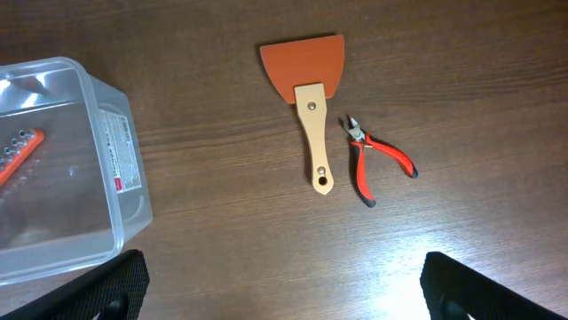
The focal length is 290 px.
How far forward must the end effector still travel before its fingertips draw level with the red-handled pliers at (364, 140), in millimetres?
roughly 255 mm
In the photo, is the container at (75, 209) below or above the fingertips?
above
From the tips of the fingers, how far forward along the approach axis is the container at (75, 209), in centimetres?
roughly 22.0 cm
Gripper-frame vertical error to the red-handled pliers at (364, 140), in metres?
down 0.053 m
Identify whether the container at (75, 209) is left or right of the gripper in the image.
left
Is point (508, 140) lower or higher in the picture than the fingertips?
higher
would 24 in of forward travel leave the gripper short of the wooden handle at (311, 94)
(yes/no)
no
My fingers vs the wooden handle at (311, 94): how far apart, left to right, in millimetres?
right 33 mm
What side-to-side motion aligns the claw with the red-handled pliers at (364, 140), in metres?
right 0.098 m
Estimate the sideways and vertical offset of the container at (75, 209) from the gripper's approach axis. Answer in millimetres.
left 254 mm, then down 131 mm
